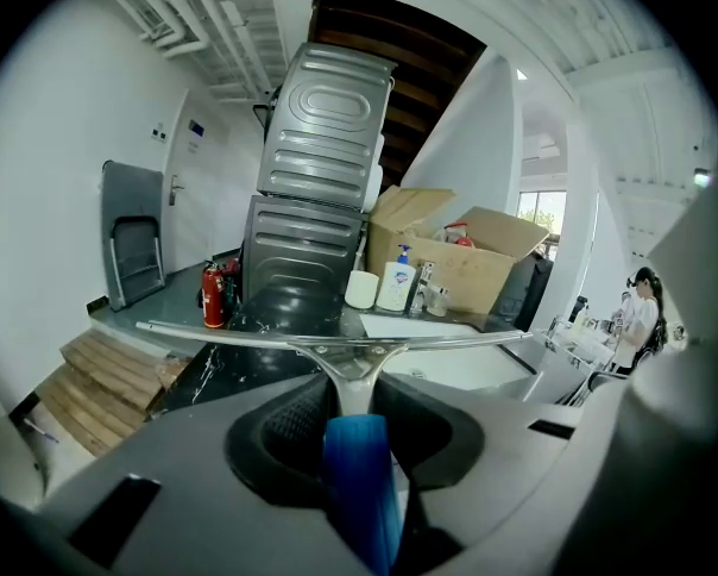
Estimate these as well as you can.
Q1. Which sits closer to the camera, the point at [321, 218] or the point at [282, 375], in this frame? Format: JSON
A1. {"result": "point at [282, 375]"}

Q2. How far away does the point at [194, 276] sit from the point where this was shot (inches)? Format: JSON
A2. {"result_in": 68.0}

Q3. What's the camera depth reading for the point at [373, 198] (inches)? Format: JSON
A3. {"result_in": 32.3}

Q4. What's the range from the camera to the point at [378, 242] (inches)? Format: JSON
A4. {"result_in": 30.1}

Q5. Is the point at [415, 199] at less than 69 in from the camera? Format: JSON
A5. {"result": true}

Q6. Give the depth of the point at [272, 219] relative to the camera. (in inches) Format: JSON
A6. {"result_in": 28.1}

